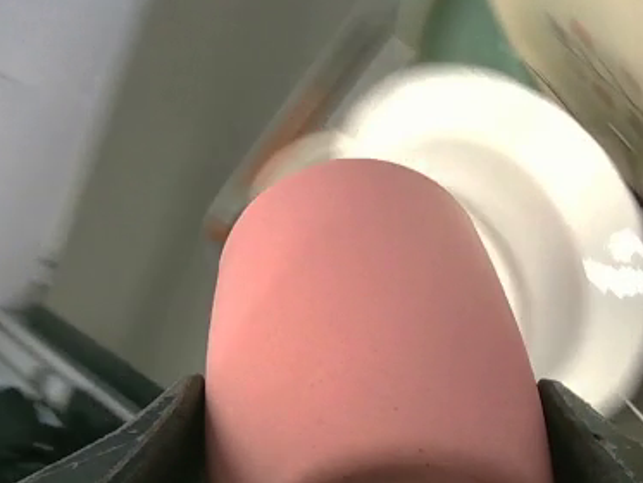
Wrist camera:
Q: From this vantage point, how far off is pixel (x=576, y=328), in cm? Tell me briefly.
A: Somewhere near 30.9cm.
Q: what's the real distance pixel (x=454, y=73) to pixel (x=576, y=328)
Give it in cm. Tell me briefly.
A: About 13.7cm apart.
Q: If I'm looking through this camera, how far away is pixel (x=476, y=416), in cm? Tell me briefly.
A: Pixel (x=476, y=416) sits about 10.2cm away.
